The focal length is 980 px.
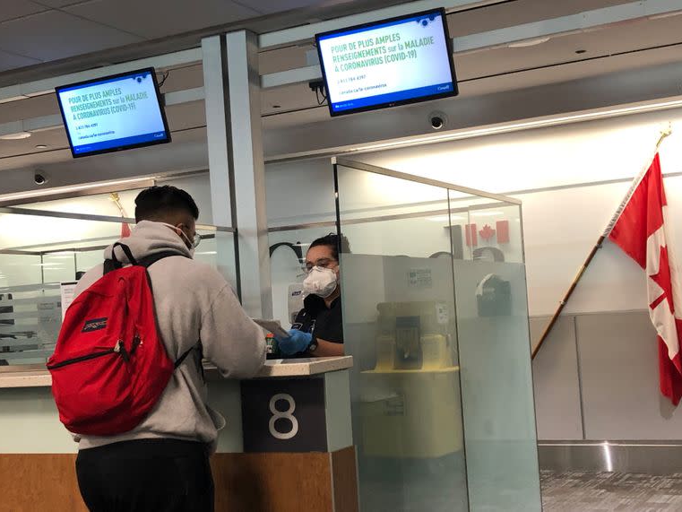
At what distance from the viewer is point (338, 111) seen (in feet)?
16.2

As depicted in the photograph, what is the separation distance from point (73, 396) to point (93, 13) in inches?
127

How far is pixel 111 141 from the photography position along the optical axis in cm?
564

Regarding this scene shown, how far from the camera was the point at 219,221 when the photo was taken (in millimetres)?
4682

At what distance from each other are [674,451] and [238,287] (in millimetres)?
3647

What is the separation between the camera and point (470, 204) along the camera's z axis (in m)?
4.45

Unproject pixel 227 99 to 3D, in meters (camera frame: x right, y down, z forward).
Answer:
(-0.55, -0.76, 4.78)

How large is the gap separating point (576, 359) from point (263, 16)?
3670 millimetres

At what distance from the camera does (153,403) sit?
7.40 feet

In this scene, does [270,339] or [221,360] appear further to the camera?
[270,339]

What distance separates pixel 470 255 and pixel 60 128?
13.5 ft

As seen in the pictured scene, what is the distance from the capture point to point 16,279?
3515 millimetres

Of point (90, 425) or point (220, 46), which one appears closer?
point (90, 425)

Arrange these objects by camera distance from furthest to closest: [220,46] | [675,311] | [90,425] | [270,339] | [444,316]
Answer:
[675,311]
[220,46]
[444,316]
[270,339]
[90,425]

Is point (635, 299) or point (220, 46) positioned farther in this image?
point (635, 299)

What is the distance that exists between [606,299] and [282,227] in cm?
252

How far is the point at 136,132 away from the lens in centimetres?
549

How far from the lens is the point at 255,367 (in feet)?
7.99

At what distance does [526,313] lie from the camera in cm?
518

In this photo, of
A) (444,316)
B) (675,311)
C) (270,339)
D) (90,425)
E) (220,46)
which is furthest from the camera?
(675,311)

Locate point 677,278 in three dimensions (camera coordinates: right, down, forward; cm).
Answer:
(229, 15, 668)

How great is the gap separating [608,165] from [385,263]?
390 cm

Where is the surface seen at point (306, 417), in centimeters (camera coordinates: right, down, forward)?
(-9, 45, 272)
